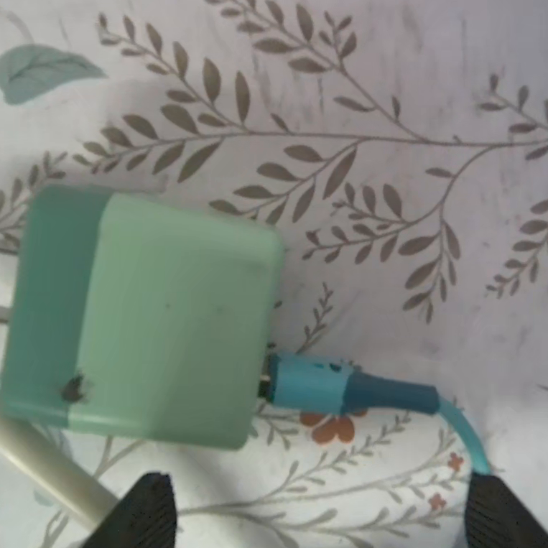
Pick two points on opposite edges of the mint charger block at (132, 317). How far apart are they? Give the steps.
Actual size: about 4.6 cm
Opposite edges: (14, 297), (268, 341)
Size in the image = sqrt((268 - 14)^2 + (341 - 297)^2) = 258 px
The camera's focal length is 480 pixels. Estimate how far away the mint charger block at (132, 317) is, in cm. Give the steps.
Depth = focal length * actual size / size in the image = 480 * 4.6 / 258 = 8.6 cm
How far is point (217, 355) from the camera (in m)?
0.09
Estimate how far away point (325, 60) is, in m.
0.11
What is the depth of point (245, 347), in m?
0.09
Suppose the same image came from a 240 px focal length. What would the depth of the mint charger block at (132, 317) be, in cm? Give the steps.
Depth = focal length * actual size / size in the image = 240 * 4.6 / 258 = 4.3 cm
